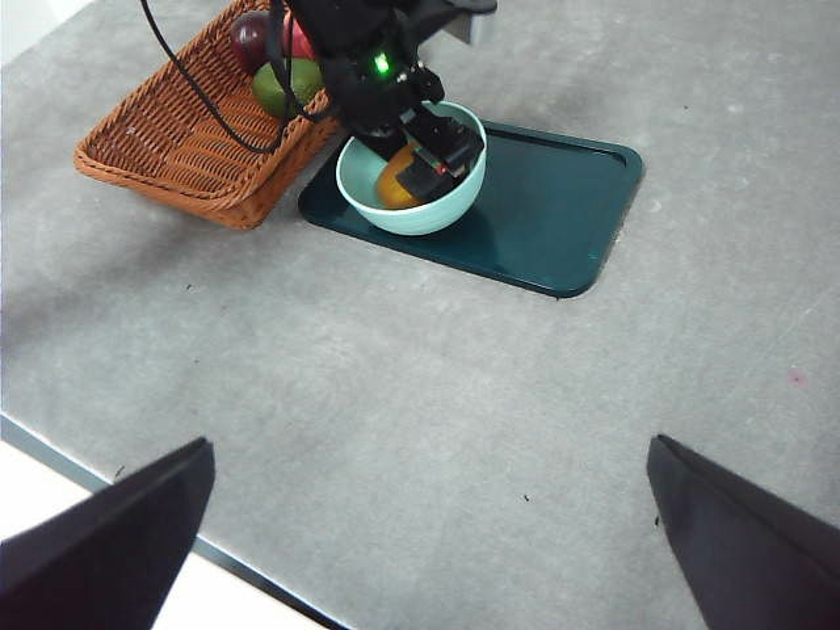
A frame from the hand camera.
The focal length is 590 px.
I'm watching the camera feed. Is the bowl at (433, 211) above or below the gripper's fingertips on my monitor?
above

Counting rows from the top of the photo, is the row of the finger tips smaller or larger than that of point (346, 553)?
smaller

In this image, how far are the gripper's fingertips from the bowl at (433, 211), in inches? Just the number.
13.0

